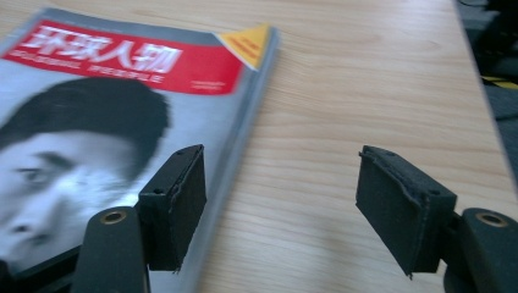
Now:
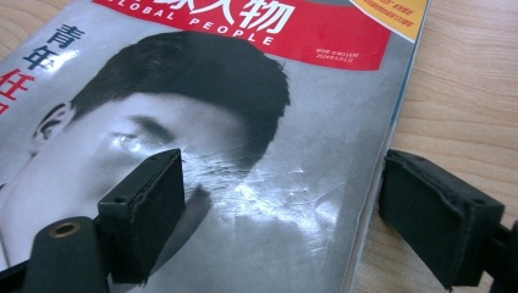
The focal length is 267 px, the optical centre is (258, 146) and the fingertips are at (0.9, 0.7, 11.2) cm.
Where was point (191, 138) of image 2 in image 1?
[89, 164]
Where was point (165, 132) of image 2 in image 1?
[65, 162]
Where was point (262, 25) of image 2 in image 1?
[153, 66]
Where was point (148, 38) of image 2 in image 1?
[55, 86]
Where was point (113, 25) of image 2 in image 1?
[21, 77]
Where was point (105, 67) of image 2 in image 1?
[14, 115]
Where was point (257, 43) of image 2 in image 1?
[148, 81]
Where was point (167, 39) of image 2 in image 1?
[71, 86]
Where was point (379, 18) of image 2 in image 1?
[239, 54]
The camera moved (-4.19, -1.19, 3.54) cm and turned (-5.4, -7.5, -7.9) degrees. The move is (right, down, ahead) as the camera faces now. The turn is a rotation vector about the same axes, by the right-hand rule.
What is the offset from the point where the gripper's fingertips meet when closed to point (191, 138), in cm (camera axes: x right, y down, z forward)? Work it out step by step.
Match in image 1: (89, 164)
Lens distortion: small
Corrected for the turn = (89, 164) rotated by (5.4, 7.5, 7.9) degrees = (135, 119)
Disparity in x = 135 - 191 = -56 px
Pixels from centre = 135 - 258 = -123 px
Depth = (focal length × move right - pixels from centre × move ahead) / disparity = (267 × (-4.19) - (-123) × 3.54) / (-56) = (-1118.73 - (-435.42)) / (-56) = -683.31 / (-56) = 12.2 cm
Right of the camera = (x - centre x) × depth / focal length = (191 - 258) × 12.2 / 267 = -3.1 cm
Down from the camera = (y - centre y) × depth / focal length = (138 - 146) × 12.2 / 267 = -0.4 cm
Offset = (right, down, depth) - fingertips = (-3.1, -0.4, 12.2) - (0.9, 0.7, 11.2) = (-4.0, -1.1, 1.0) cm
Would the fingertips close on that exact spot? maybe
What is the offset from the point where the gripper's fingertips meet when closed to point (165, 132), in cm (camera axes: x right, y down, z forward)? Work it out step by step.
Match in image 1: (65, 162)
Lens distortion: small
Corrected for the turn = (65, 162) rotated by (5.4, 7.5, 7.9) degrees = (115, 114)
Disparity in x = 115 - 165 = -50 px
Pixels from centre = 115 - 258 = -143 px
Depth = (focal length × move right - pixels from centre × move ahead) / disparity = (267 × (-4.19) - (-143) × 3.54) / (-50) = (-1118.73 - (-506.22)) / (-50) = -612.51 / (-50) = 12.3 cm
Right of the camera = (x - centre x) × depth / focal length = (165 - 258) × 12.3 / 267 = -4.3 cm
Down from the camera = (y - centre y) × depth / focal length = (132 - 146) × 12.3 / 267 = -0.6 cm
Offset = (right, down, depth) - fingertips = (-4.3, -0.6, 12.3) - (0.9, 0.7, 11.2) = (-5.2, -1.3, 1.1) cm
Would the fingertips close on that exact spot? no
